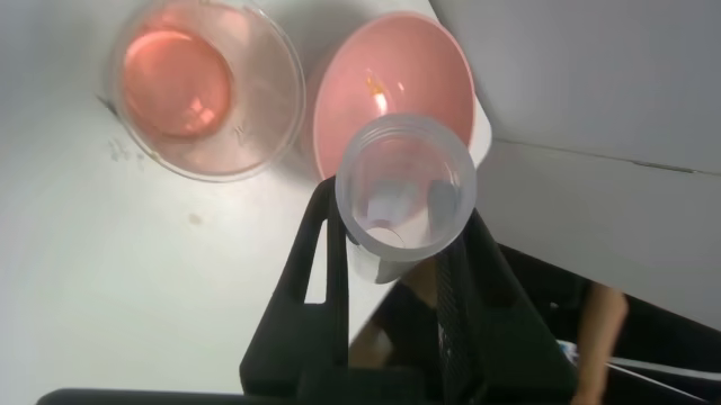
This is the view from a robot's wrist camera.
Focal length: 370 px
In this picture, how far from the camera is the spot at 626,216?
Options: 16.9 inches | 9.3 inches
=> 16.9 inches
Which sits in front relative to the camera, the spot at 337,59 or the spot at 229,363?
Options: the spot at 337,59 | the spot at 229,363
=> the spot at 337,59
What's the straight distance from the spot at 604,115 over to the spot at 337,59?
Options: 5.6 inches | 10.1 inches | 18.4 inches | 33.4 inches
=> 10.1 inches
